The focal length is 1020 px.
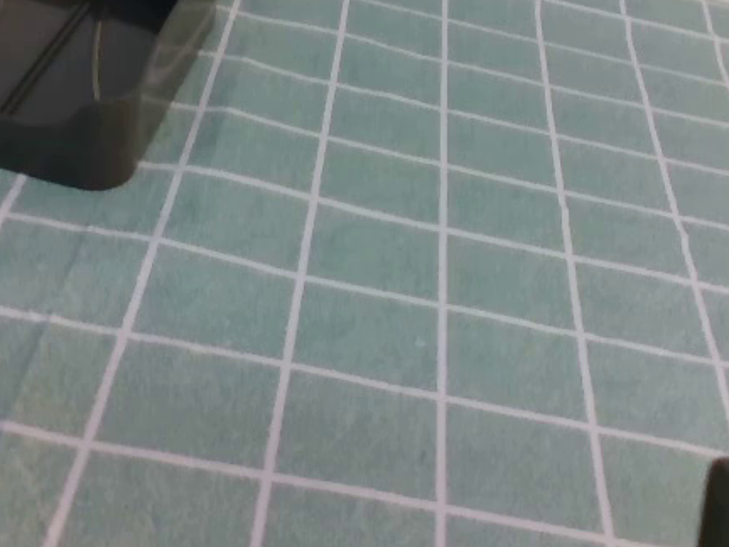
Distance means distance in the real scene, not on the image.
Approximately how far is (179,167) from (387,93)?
0.348ft

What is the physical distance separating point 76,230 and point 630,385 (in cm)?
18.2

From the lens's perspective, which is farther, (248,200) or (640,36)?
(640,36)

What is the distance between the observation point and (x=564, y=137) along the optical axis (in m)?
0.43

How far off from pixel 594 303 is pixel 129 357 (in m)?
0.16

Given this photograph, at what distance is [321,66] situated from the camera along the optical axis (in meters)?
0.42

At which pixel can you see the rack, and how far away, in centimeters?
(90, 83), 38.1 centimeters

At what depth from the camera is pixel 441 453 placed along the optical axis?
29.1 cm

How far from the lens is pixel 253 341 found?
30.5 cm

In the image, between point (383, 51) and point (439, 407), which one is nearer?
point (439, 407)

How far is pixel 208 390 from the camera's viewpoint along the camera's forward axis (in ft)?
0.94

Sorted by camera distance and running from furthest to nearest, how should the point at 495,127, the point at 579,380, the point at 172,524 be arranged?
1. the point at 495,127
2. the point at 579,380
3. the point at 172,524

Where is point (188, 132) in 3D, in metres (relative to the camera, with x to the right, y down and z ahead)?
(-0.064, -0.051, 0.371)

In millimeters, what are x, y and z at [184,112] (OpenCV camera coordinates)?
(-67, -60, 380)

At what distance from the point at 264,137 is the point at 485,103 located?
0.11 meters

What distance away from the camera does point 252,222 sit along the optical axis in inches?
13.53

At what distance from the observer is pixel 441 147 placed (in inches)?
15.81

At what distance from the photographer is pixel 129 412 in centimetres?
27.6
